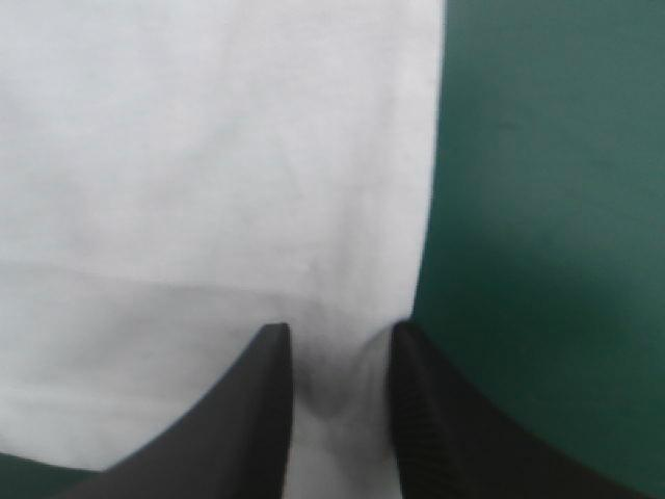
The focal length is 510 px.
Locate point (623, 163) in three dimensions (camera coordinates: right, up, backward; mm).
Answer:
(61, 13, -107)

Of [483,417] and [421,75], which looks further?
[421,75]

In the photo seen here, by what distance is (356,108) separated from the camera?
0.112 metres

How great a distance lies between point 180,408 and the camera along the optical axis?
0.442ft

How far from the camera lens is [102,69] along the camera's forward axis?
4.59 inches

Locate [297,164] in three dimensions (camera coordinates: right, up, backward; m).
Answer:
(-0.008, 0.014, -0.116)

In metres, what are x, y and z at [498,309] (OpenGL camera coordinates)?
(0.038, -0.019, -0.118)

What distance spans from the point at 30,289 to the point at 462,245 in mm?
108

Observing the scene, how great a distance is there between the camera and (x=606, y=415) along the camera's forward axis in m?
0.120

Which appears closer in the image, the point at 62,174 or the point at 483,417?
the point at 483,417

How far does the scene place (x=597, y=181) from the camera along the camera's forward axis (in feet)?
0.357

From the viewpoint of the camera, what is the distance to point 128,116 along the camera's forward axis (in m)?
0.118

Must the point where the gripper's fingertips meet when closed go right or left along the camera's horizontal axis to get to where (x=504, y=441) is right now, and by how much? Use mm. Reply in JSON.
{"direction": "right", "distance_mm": 23}

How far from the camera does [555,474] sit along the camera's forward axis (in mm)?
64

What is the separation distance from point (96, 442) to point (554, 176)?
0.135 m

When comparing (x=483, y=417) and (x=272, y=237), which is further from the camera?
(x=272, y=237)

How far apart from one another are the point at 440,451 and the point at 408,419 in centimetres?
2.5

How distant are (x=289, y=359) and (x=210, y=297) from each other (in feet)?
0.091

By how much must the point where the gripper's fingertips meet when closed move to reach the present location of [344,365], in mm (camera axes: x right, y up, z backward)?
(2, -2, -3)

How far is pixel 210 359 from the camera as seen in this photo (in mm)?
130

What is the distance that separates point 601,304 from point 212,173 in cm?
9.2

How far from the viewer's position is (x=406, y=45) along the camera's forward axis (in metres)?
0.107

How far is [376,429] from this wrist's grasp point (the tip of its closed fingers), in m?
0.020
